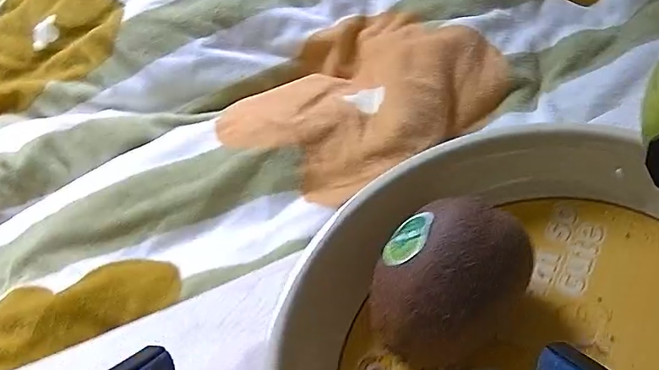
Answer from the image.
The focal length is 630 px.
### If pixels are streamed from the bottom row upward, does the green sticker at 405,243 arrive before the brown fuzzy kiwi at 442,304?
No.

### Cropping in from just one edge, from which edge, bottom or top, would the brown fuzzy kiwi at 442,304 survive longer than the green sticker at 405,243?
Top.

